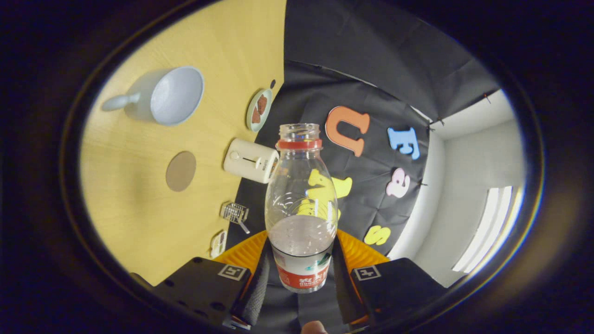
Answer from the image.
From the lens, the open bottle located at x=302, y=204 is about 0.10 metres away.
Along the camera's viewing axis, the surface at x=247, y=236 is 0.80 metres out.
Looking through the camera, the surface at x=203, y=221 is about 0.42 metres away.
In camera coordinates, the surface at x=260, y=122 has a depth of 0.63 metres.
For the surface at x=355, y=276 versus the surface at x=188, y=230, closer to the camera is the surface at x=355, y=276.
